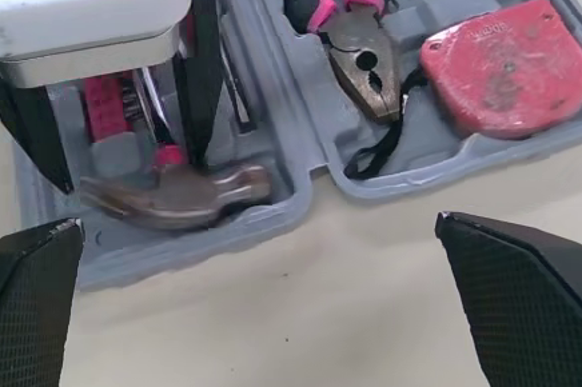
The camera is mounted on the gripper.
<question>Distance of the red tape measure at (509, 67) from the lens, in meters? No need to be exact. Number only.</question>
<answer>0.21</answer>
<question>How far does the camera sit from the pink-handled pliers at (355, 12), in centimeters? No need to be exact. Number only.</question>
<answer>24</answer>
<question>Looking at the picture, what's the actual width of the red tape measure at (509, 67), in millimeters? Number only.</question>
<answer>59</answer>
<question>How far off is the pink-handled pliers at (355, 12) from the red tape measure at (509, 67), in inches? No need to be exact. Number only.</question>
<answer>3</answer>
